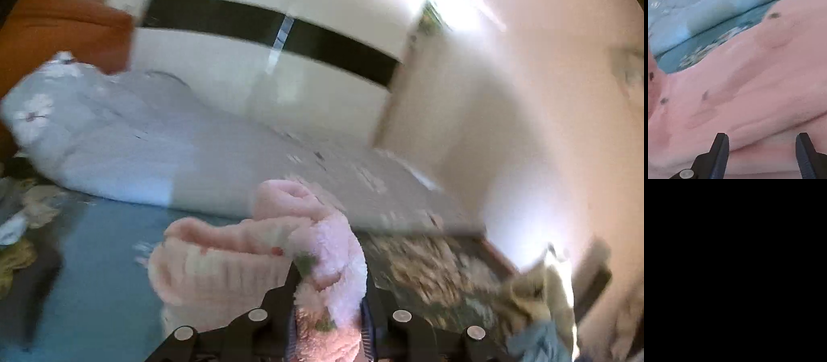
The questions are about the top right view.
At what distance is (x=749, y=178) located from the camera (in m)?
0.14

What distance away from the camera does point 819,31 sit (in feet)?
0.54

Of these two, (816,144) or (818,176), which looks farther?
(816,144)

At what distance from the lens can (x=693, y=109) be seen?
20.7 centimetres

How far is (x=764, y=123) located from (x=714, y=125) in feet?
0.17

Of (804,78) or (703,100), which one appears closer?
(804,78)

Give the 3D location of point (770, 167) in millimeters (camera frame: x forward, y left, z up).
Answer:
(131, -23, -57)

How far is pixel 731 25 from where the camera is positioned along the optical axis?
56.3 centimetres

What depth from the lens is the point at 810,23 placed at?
176mm

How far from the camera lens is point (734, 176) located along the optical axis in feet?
0.48

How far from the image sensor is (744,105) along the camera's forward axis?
0.16m

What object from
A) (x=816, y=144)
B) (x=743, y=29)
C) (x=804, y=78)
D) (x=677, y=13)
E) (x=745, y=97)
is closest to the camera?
(x=816, y=144)

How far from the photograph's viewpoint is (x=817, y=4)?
18.6cm

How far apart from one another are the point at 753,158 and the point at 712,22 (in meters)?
0.59

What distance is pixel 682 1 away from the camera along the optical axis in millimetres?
1026

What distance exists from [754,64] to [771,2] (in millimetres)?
421

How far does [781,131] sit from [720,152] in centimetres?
5.5

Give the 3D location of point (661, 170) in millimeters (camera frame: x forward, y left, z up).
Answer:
(180, 82, -85)

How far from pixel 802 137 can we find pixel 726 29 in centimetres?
50.6

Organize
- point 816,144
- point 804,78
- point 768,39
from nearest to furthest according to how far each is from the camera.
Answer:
point 816,144 < point 804,78 < point 768,39

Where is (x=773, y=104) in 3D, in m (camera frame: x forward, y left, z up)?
(0.143, -0.027, -0.012)

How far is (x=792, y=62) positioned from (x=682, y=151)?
13.0 cm
